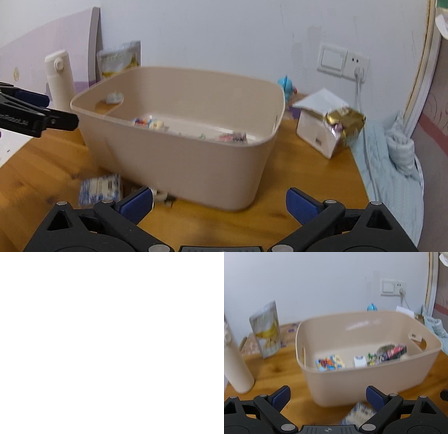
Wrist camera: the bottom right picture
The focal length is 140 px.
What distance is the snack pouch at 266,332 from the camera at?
37.9 cm
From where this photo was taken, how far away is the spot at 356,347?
40.9 cm
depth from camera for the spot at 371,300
67.4 cm
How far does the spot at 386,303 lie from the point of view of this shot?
71.0 cm
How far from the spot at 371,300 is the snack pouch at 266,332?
52.6 cm
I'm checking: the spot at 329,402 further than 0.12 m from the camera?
Yes
